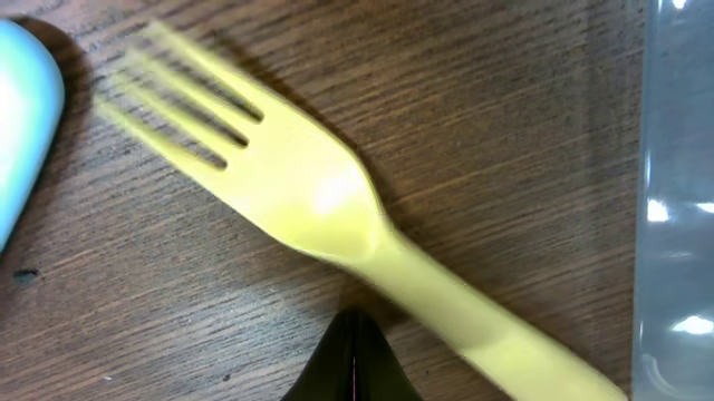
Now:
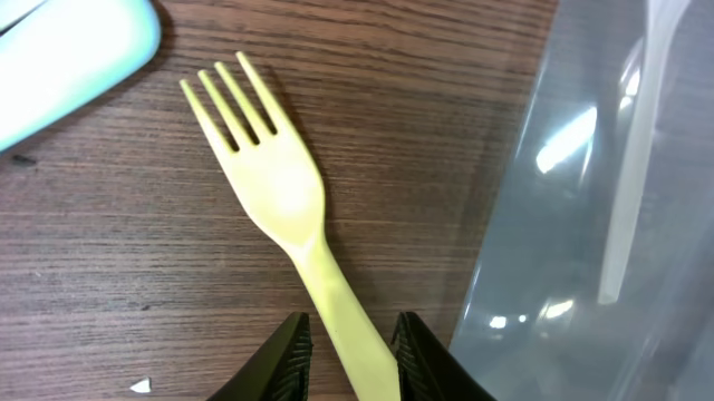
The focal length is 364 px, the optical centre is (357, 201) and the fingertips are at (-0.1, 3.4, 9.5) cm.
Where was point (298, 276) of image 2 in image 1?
[376, 291]
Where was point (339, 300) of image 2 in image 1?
[445, 305]
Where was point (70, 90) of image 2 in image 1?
[11, 175]
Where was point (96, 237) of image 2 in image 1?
[138, 324]
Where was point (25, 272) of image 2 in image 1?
[96, 379]
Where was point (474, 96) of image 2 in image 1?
out of view
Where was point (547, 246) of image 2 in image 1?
out of view
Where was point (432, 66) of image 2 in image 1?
out of view
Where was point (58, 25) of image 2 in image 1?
out of view
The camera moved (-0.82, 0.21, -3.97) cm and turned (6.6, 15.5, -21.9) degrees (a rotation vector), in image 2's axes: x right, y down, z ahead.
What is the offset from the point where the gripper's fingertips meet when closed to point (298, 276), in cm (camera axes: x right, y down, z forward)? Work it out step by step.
Match in image 1: (376, 291)
Lens distortion: small
Without the rotation = (376, 291) rotated by (-6.6, -15.5, 21.9) degrees = (231, 322)
Disparity in x = 231 - 298 = -67 px
Pixels from centre = 231 - 357 = -126 px
Depth = (focal length * move right - pixels from centre * move ahead) / disparity = (364 * (-0.82) - (-126) * (-3.97)) / (-67) = (-298.48 - 500.22) / (-67) = -798.7 / (-67) = 11.9 cm
Right of the camera = (x - centre x) * depth / focal length = (298 - 357) * 11.9 / 364 = -1.9 cm
Down from the camera = (y - centre y) * depth / focal length = (276 - 201) * 11.9 / 364 = 2.5 cm
From the fingertips = (right, down, depth) - fingertips = (-1.9, 2.5, 11.9) - (-0.1, 3.4, 9.5) = (-1.8, -0.9, 2.4) cm
Would the fingertips close on that exact spot? no
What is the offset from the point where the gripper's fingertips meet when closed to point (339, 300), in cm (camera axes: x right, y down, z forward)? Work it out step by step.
Match in image 1: (445, 305)
Lens distortion: small
Without the rotation = (445, 305) rotated by (-6.6, -15.5, 21.9) degrees = (294, 357)
Disparity in y = 357 - 300 = 57 px
Pixels from centre = 357 - 201 = 156 px
Depth = (focal length * move down - pixels from centre * move ahead) / disparity = (364 * 0.21 - 156 * (-3.97)) / 57 = (76.44 - (-619.32)) / 57 = 695.76 / 57 = 12.2 cm
Right of the camera = (x - centre x) * depth / focal length = (339 - 357) * 12.2 / 364 = -0.6 cm
Down from the camera = (y - centre y) * depth / focal length = (300 - 201) * 12.2 / 364 = 3.3 cm
From the fingertips = (right, down, depth) - fingertips = (-0.6, 3.3, 12.2) - (-0.1, 3.4, 9.5) = (-0.5, -0.1, 2.7) cm
Would the fingertips close on that exact spot? no
